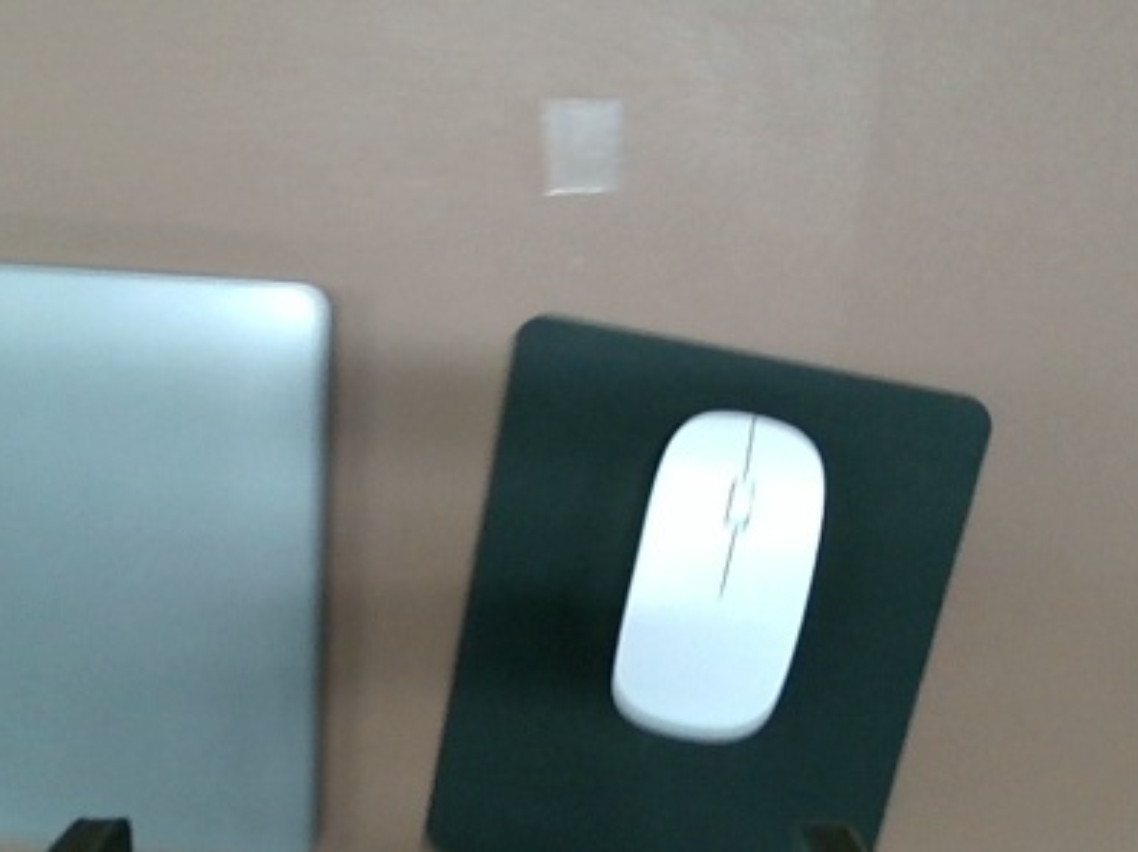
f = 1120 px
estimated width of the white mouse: 5.7 centimetres
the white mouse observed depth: 37.5 centimetres
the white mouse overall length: 11.7 centimetres
